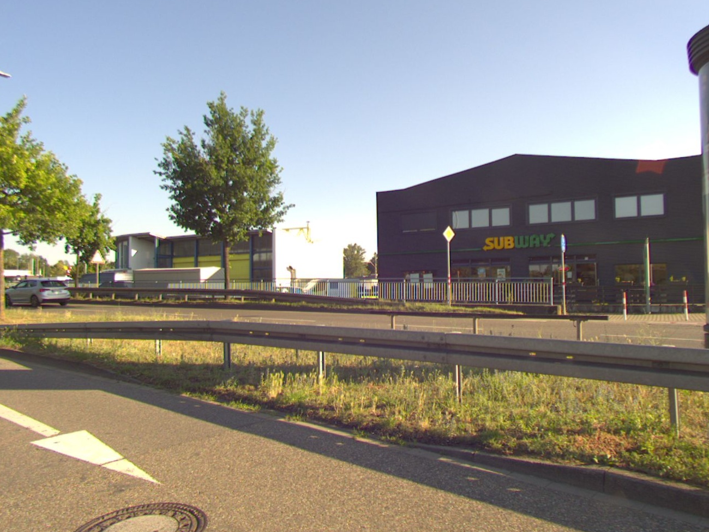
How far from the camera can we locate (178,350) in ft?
34.5

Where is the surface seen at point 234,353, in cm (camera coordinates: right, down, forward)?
(-222, 158, 1007)

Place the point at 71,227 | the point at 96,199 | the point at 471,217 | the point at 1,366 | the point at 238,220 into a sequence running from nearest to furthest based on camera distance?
1. the point at 1,366
2. the point at 71,227
3. the point at 238,220
4. the point at 471,217
5. the point at 96,199

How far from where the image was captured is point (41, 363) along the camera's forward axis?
9.74 metres

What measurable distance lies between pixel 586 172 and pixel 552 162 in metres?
1.84

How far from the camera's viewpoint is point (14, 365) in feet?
32.2

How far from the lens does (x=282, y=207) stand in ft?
89.8

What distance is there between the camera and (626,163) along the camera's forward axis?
1086 inches

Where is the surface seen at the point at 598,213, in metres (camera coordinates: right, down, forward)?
(12.71, -2.64, 28.15)

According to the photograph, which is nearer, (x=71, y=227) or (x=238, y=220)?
(x=71, y=227)

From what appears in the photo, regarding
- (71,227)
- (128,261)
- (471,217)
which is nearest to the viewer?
(71,227)

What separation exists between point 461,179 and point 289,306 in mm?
13920

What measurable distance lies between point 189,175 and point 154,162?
1930mm

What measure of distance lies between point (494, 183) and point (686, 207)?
377 inches

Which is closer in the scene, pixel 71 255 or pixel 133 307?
pixel 133 307

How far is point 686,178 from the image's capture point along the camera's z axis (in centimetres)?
2622

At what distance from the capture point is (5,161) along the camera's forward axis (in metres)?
17.3

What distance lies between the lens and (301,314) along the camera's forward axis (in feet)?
74.7

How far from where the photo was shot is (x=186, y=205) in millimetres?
26327

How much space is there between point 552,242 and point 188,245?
32198mm

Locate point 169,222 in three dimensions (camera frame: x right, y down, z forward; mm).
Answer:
(-9293, -2121, 27452)

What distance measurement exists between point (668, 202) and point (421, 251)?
1333cm

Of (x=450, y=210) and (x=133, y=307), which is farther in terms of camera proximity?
(x=450, y=210)
